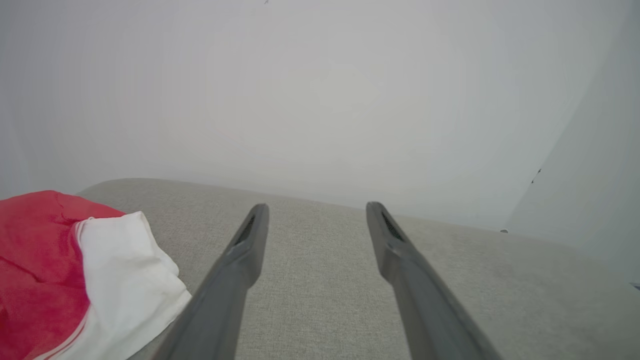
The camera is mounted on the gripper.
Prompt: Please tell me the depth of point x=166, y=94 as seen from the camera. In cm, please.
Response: 53.0

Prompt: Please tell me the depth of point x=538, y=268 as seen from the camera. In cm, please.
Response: 40.9

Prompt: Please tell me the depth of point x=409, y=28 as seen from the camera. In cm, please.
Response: 51.0

